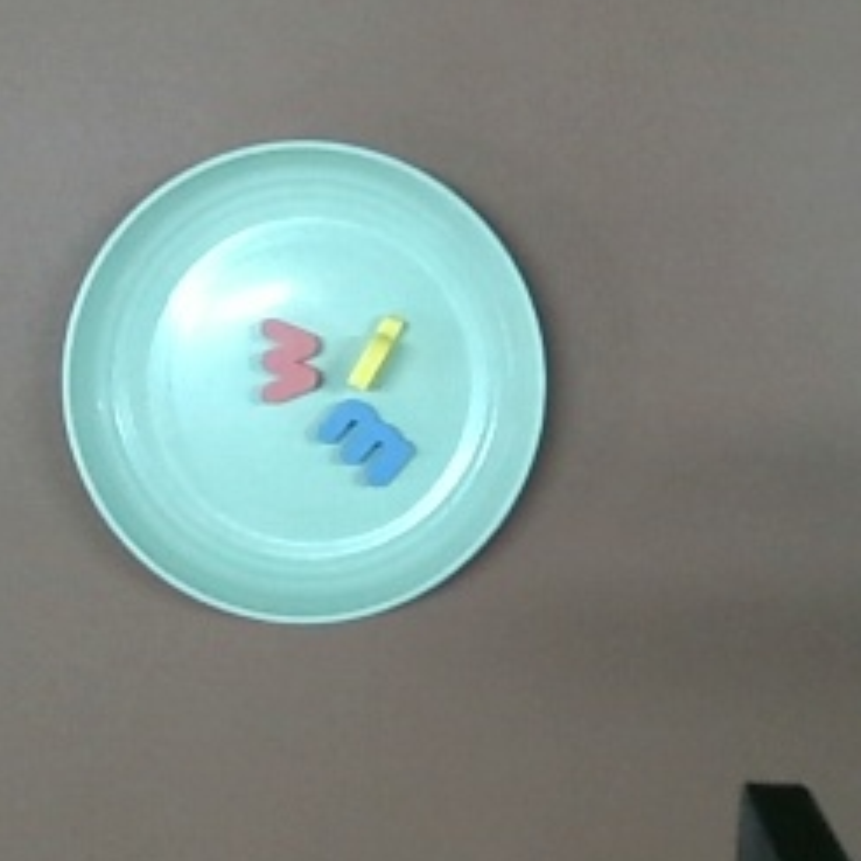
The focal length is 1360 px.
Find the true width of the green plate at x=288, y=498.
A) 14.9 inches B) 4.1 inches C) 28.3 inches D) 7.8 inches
D)
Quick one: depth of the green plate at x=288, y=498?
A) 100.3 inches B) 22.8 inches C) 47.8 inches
B)
